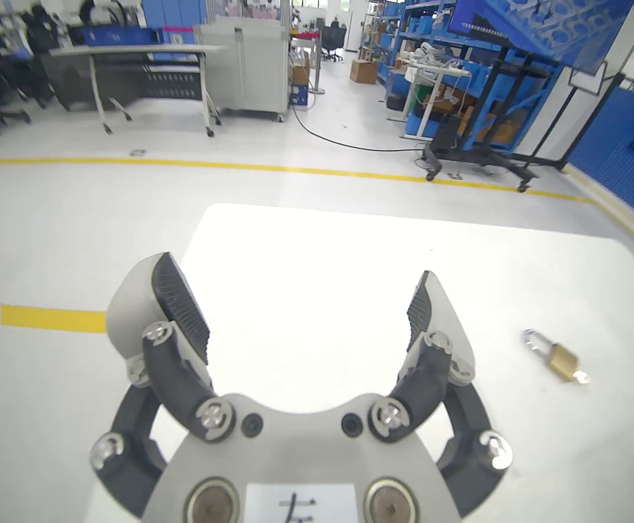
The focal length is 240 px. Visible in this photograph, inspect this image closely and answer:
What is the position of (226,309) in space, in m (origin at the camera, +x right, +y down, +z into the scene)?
(-0.108, 0.063, 0.311)

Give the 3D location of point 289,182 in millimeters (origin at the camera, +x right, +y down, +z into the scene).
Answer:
(-164, -675, 2006)

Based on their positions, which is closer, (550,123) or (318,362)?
(318,362)

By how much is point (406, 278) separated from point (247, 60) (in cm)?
328.0

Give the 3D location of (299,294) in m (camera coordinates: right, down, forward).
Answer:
(-0.013, 0.046, 0.335)

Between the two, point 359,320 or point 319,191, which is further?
point 319,191

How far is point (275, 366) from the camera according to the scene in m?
0.272

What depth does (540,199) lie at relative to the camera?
218.3cm

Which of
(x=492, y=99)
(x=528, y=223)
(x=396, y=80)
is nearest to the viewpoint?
(x=528, y=223)

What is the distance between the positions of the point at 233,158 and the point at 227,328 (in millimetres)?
2256

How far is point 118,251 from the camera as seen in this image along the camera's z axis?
1314 mm

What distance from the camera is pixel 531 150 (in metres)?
2.611

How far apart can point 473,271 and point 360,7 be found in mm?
8654

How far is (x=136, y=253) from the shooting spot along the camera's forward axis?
1319mm

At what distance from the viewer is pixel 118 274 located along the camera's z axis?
1.208 meters

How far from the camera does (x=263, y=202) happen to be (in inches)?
70.40

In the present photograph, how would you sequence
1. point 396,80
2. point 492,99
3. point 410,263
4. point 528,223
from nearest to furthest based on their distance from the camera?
1. point 410,263
2. point 528,223
3. point 492,99
4. point 396,80

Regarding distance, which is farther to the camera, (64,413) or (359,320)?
(64,413)

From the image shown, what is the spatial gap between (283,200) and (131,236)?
102.9cm

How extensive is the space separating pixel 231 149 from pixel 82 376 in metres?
2.152

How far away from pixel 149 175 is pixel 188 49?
3.989 ft

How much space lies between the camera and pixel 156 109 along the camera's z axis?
111.75 inches

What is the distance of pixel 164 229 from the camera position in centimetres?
147.6
